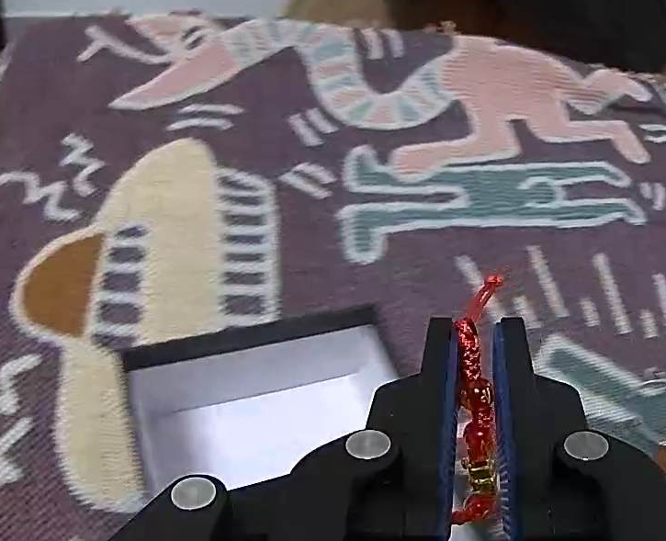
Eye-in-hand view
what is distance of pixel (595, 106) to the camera About 448 mm.
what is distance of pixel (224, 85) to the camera About 392 mm.
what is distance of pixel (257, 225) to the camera About 317 mm.
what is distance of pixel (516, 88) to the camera About 432 mm.
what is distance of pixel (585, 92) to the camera About 444 mm.
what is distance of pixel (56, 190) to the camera About 308 mm.
